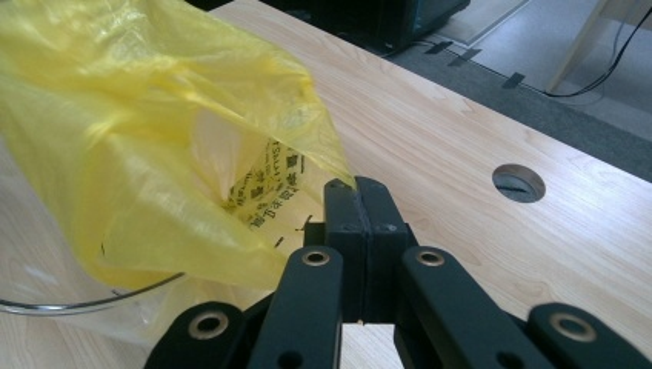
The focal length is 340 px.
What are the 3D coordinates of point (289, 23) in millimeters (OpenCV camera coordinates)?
(-57, -261, 541)

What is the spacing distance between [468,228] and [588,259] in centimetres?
9.9

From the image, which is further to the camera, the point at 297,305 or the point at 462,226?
the point at 462,226

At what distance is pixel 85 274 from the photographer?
288 millimetres

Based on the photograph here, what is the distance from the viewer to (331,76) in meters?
0.45

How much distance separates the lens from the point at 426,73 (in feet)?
4.98

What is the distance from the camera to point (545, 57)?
158.5cm

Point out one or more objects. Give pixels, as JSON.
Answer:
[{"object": "bag", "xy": [156, 146]}]

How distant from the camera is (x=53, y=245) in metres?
0.31

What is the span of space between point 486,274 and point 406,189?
10.4 cm

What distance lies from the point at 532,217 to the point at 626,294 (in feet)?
0.28

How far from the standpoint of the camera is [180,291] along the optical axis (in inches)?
10.62

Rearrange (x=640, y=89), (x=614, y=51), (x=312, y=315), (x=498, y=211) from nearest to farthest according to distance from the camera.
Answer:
(x=312, y=315) < (x=498, y=211) < (x=640, y=89) < (x=614, y=51)

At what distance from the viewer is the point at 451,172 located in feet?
1.13

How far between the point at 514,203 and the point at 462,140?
9.0cm

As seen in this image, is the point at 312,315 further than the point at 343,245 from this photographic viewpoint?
No

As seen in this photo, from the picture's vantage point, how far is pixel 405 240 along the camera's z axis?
0.08m

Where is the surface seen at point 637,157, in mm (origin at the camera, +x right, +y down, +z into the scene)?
(1122, -95, 1193)
